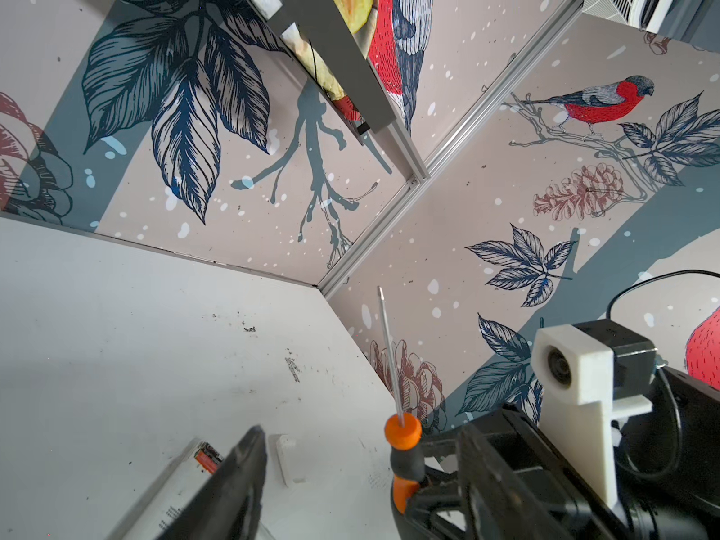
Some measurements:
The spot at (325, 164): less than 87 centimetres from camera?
yes

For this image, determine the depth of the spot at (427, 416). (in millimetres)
approximately 746 millimetres

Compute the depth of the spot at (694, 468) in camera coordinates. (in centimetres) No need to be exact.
approximately 18 centimetres

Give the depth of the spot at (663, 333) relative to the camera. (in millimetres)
approximately 570 millimetres

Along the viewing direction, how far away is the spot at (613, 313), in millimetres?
approximately 608 millimetres

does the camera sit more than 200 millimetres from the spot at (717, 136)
yes

